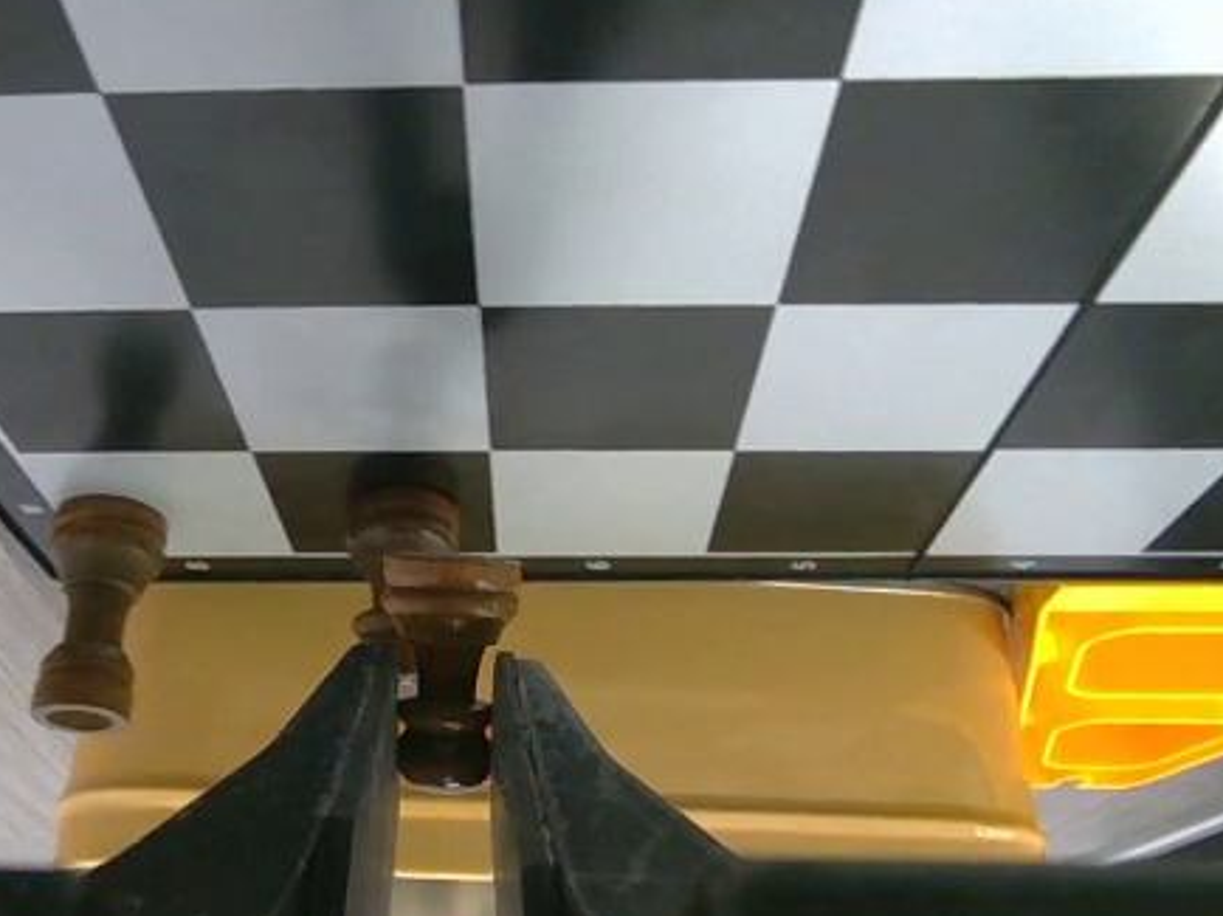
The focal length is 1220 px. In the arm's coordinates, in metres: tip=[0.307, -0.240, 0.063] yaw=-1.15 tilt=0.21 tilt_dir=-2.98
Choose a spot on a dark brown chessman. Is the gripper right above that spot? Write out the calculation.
Dark brown chessman: pixel (105, 531)
Where the gripper would land: (432, 658)
Offset right in the image ≈ -0.048 m
Offset up in the image ≈ -0.015 m, ignoring height (the point only appears above the landing spot because of the viewpoint)
Image right, in the arm's axes = (cos(yaw), sin(yaw)) = (cos(-1.15), sin(-1.15)) = (0.408, -0.913)
Image up, in the arm's axes = (-sin(yaw), cos(yaw)) = (0.913, 0.408)
Move = offset right × image right + offset up × image up = -0.048 × (0.408, -0.913) + (-0.015) × (0.913, 0.408) = (-0.033, 0.038) m
Goal = tip + move = (0.307, -0.240) + (-0.033, 0.038) = (0.274, -0.202) m
Distance to move = √((-0.033)² + 0.038²) = 0.050 m
Lined up (within 0.02 m)? 0.050 ≥ 0.02, so no
